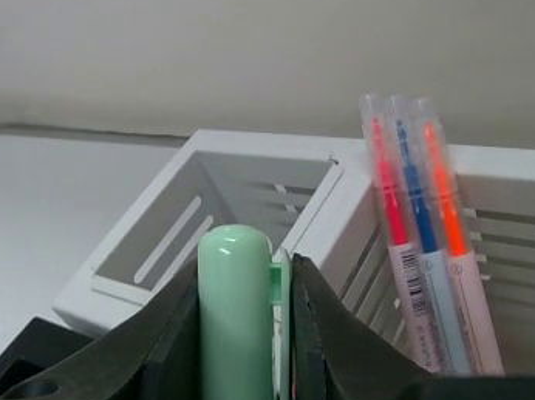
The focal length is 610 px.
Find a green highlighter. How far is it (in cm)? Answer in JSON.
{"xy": [238, 280], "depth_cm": 11.5}
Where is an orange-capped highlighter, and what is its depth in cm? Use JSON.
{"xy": [463, 264], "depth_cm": 20.3}
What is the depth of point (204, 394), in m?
0.116
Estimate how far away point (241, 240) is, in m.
0.119
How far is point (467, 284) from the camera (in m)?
0.203
